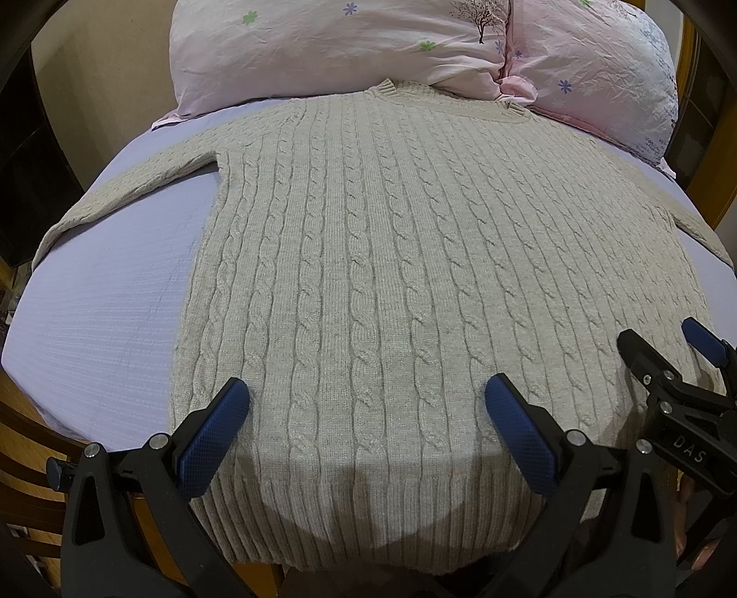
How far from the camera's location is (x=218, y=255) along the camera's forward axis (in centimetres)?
14.1

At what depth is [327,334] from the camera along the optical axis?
0.119 meters

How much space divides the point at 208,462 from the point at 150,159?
13.71 inches

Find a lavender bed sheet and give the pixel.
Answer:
(106, 313)

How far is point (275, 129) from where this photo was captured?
0.235 m

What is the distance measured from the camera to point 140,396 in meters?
0.101

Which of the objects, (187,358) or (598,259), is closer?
(187,358)

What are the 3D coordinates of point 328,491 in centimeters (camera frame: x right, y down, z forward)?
(-1.4, 7.0, 8.5)

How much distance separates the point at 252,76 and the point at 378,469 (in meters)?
0.445

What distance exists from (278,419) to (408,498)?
58mm

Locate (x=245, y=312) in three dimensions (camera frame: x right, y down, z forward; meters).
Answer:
(-0.057, 0.005, 0.124)

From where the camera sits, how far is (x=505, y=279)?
0.443ft

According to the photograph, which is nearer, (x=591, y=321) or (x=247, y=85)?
(x=591, y=321)

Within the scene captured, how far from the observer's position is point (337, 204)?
0.165 meters

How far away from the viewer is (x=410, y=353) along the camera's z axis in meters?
0.115

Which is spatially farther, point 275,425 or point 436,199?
point 436,199

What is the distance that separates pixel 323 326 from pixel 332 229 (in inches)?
2.35

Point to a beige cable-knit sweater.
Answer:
(391, 275)

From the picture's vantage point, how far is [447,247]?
14.7 cm
